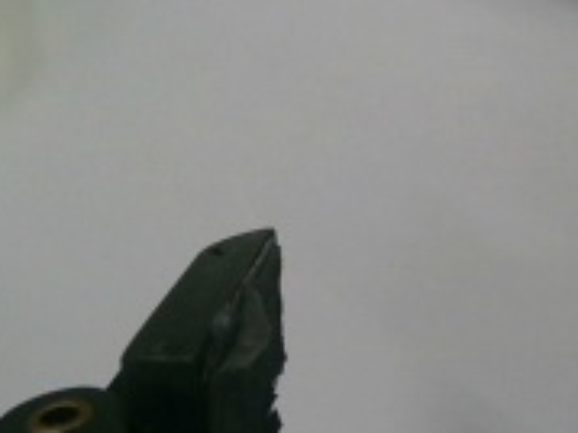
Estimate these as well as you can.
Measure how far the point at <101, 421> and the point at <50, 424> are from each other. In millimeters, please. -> 5 millimeters
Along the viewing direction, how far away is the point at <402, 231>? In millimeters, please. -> 206 millimeters
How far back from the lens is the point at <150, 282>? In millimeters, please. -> 234 millimeters
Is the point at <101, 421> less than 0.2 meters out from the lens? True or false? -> True
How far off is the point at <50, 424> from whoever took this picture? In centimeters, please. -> 7.1 centimeters
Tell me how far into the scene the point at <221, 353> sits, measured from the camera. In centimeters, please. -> 7.7 centimeters
